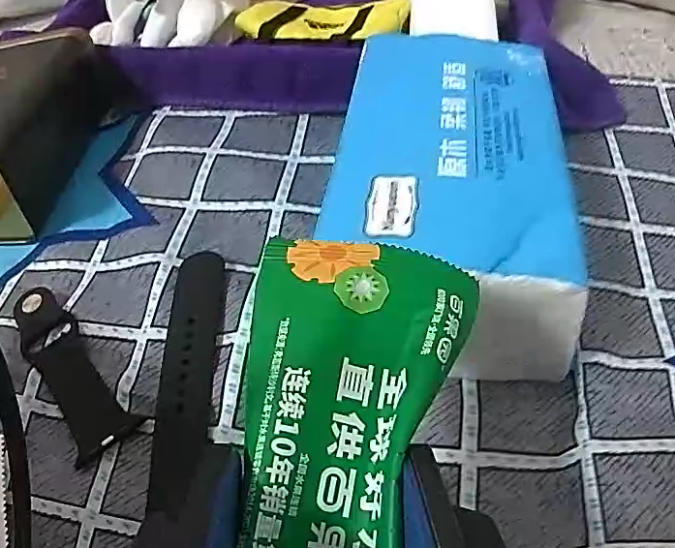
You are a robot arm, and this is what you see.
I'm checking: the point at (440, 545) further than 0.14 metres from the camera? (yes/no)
No
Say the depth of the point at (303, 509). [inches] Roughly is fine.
~4 inches
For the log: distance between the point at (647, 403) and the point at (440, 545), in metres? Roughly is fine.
~0.14 metres
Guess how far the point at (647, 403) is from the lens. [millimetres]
~191 millimetres
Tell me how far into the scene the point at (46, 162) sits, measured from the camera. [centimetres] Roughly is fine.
~28 centimetres
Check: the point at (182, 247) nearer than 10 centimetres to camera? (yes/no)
No
